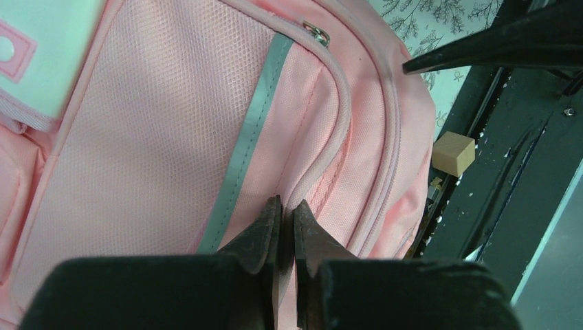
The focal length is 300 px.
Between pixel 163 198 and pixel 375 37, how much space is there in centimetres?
14.0

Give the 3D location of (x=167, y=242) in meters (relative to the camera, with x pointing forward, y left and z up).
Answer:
(0.156, 0.067, -0.039)

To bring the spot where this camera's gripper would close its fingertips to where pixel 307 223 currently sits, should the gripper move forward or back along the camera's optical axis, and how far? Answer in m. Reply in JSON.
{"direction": "back", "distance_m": 0.044}

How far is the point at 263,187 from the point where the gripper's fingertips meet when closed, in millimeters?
16

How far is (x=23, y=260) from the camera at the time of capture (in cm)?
16.3

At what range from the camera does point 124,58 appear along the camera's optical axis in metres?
0.15

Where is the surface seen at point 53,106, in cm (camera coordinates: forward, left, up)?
(15.2, 12.5, 3.2)

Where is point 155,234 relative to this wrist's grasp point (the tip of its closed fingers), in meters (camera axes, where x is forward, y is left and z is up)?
(0.007, 0.071, -0.016)

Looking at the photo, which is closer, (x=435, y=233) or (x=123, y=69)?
(x=123, y=69)

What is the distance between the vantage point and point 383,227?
0.626 feet

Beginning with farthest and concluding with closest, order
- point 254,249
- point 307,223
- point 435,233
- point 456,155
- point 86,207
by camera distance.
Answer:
point 435,233, point 456,155, point 86,207, point 307,223, point 254,249

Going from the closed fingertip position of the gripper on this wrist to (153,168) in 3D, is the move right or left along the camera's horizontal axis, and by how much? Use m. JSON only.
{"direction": "left", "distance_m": 0.070}

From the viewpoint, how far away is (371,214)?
0.15 m

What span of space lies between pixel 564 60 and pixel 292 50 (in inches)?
4.42

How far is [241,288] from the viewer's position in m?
0.04

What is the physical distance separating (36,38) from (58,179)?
71mm

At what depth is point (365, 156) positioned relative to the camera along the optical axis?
15.4cm

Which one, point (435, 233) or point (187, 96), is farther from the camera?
point (435, 233)

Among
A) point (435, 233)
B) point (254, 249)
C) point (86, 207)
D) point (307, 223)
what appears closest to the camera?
point (254, 249)

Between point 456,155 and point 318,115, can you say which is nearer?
point 318,115

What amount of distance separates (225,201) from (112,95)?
8.0 cm

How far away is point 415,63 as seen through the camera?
0.401 ft

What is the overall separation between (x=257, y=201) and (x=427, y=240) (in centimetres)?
24.0

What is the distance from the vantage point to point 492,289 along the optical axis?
32mm

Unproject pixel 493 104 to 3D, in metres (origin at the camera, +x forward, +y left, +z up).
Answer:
(0.311, -0.214, 0.068)

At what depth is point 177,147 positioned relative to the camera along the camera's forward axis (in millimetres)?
149

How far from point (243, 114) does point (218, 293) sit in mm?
119
